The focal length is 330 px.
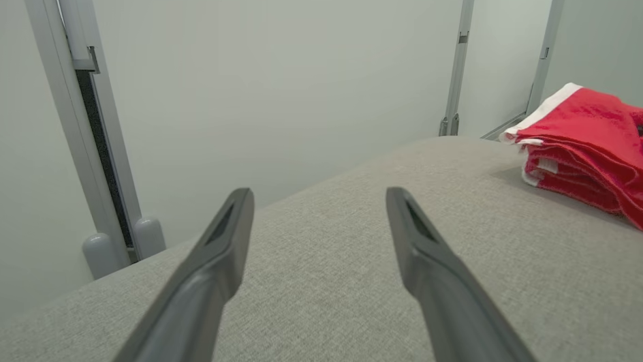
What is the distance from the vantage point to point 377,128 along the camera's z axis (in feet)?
2.991

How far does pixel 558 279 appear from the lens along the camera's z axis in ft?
0.726

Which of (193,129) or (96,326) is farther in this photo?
(193,129)

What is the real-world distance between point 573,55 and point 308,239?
3.617 feet

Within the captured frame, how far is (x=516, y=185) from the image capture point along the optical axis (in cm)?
36.1

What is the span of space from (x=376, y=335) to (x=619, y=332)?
0.139m

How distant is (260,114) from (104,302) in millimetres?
466

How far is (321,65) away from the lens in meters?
0.705

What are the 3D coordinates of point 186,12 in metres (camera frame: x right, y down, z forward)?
(-0.202, -0.251, 0.492)

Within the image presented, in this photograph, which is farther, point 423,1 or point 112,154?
point 423,1

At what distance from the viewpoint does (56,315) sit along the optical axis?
218 millimetres

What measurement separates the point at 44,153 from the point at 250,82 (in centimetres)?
32.3

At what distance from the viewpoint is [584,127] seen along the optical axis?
34.0cm

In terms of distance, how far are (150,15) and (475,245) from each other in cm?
50.0

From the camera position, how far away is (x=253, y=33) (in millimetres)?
576

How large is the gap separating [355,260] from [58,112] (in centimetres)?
43.9

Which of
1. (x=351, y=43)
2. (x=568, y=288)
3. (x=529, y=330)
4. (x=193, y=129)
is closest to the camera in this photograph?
(x=529, y=330)

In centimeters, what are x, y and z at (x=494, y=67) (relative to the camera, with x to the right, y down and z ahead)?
(67.5, -44.0, 127.3)

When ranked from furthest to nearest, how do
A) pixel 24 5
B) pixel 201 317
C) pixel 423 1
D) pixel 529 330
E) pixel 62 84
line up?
pixel 423 1 > pixel 62 84 > pixel 24 5 > pixel 529 330 > pixel 201 317

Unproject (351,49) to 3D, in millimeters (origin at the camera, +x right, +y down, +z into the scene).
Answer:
(67, -297, 748)

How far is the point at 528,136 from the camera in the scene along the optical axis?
0.352 m

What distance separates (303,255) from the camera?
0.848 ft

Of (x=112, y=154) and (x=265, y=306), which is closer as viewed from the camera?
(x=265, y=306)
